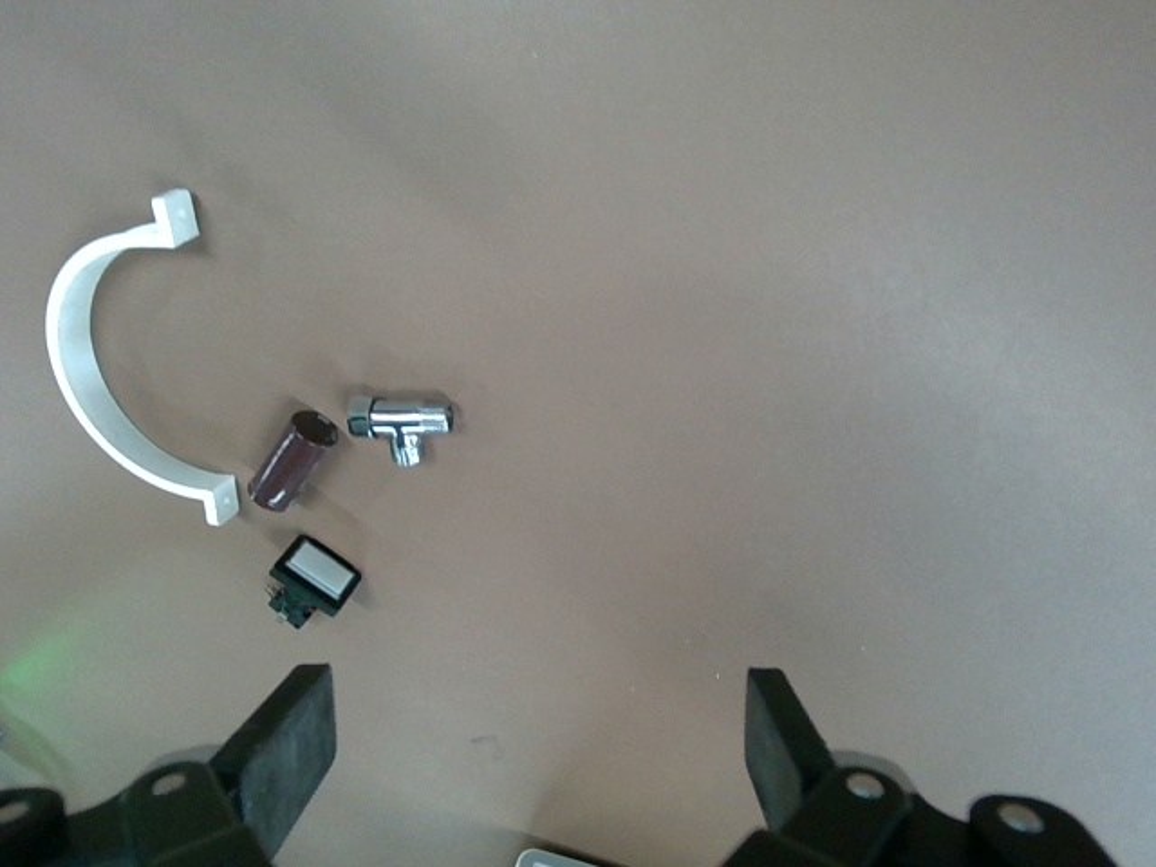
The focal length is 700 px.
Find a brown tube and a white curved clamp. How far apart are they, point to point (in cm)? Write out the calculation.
Brown tube: pixel (289, 461), depth ≈ 40.9 cm
White curved clamp: pixel (91, 382), depth ≈ 42.3 cm
Offset in the image plane ≈ 13.7 cm
Depth offset = 42.3 - 40.9 = 1.4 cm
Straight-line distance = sqrt(offset in the image plane^2 + depth offset^2) = sqrt(13.7^2 + 1.4^2) = 13.8 cm
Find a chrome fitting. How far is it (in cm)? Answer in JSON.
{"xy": [405, 423], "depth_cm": 39.7}
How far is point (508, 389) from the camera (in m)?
0.404
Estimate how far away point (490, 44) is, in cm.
33.3
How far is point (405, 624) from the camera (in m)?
0.483
